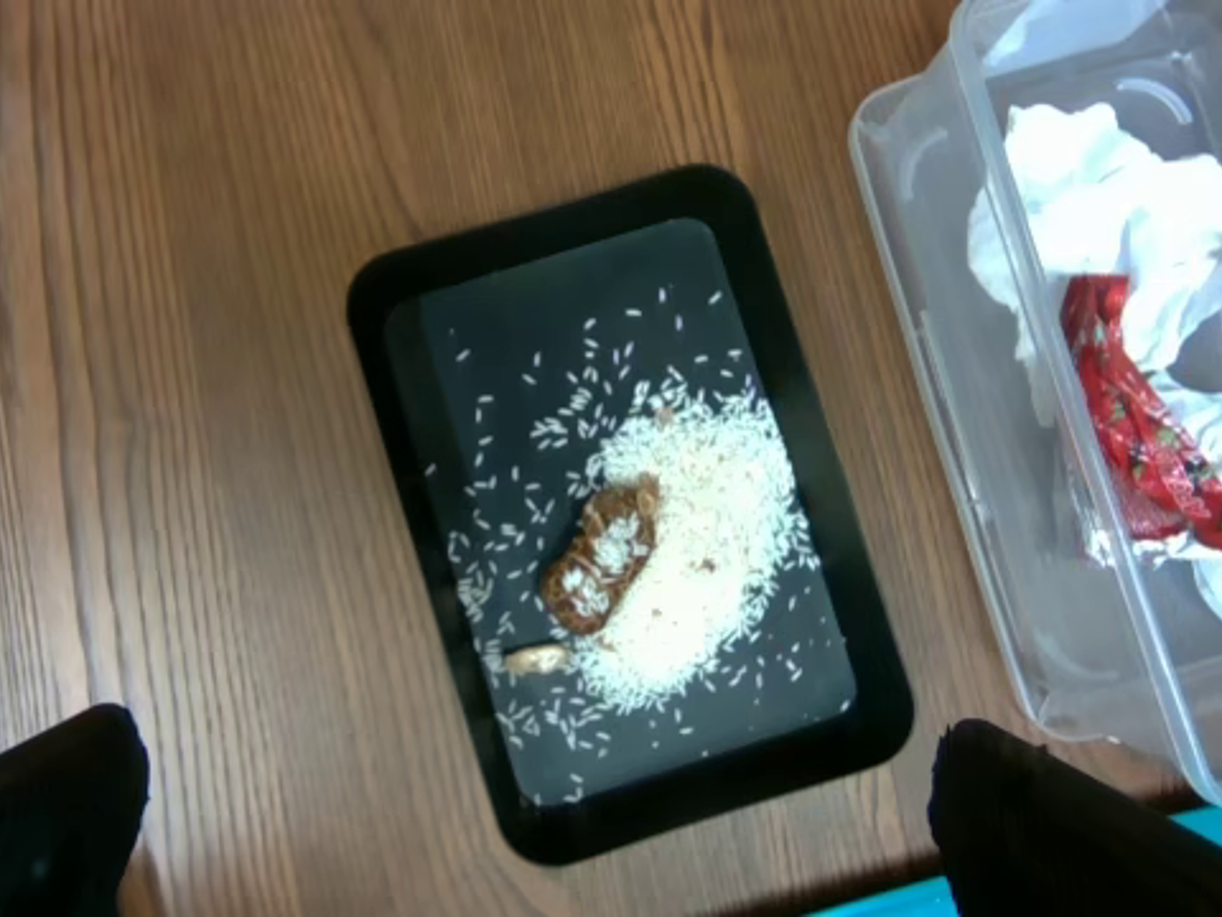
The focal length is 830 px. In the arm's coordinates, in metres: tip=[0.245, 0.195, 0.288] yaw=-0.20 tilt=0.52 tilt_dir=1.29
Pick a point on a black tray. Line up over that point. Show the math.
Black tray: pixel (474, 301)
Spot straight below the gripper: (512, 574)
Error right in the image ≈ -0.019 m
Error up in the image ≈ 0.129 m
Image right, in the arm's axes = (cos(yaw), sin(yaw)) = (cos(-0.20), sin(-0.20)) = (0.980, -0.199)
Image up, in the arm's axes = (-sin(yaw), cos(yaw)) = (0.199, 0.980)
Move = error right × image right + error up × image up = -0.019 × (0.980, -0.199) + 0.129 × (0.199, 0.980) = (0.007, 0.130) m
Goal = tip + move = (0.245, 0.195) + (0.007, 0.130) = (0.252, 0.325) m
Distance to move = √(0.007² + 0.130²) = 0.130 m
Lined up before moving (within 0.02 m)? 0.130 ≥ 0.02, so no
